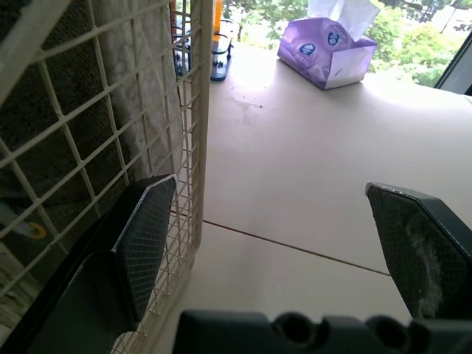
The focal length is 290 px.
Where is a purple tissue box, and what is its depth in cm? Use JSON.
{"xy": [317, 46], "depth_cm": 44.2}
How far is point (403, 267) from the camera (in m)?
0.076
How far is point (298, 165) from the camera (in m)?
0.309
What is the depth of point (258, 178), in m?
0.289
